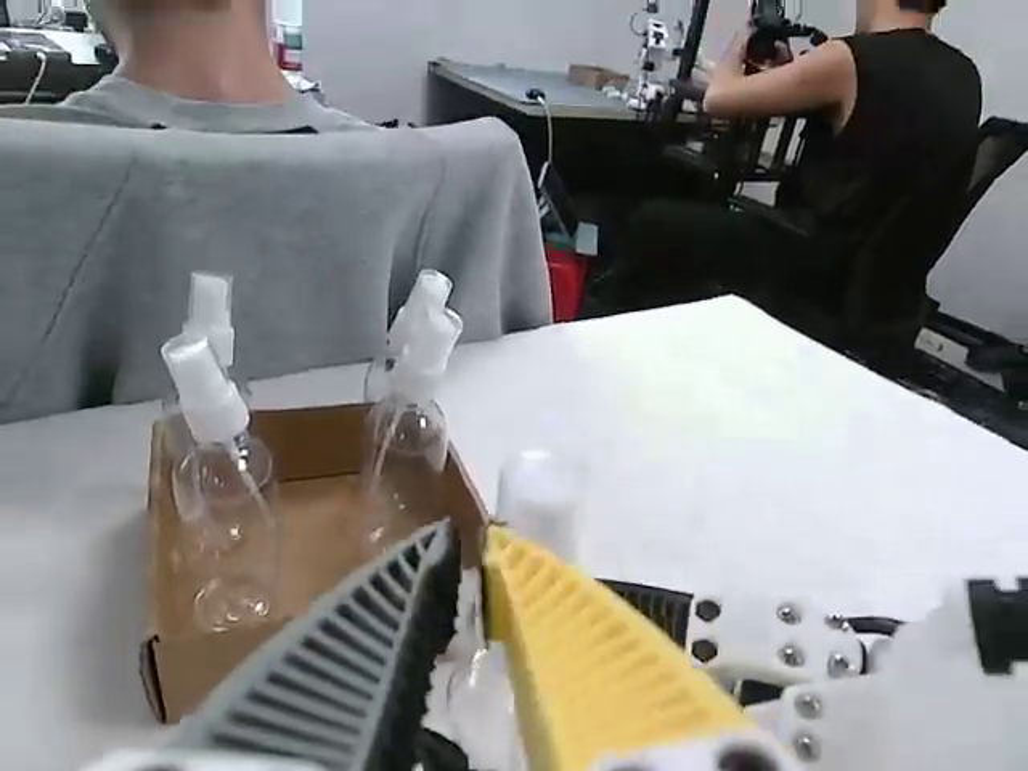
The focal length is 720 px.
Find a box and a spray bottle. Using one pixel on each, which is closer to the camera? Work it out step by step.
Box: pixel (312, 442), depth ~ 42.7 cm
Spray bottle: pixel (405, 434), depth ~ 34.2 cm
Comparison: 34.2 < 42.7
Closer to the camera: spray bottle
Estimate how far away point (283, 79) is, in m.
0.539
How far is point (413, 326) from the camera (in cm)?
32.5
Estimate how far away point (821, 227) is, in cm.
155.5
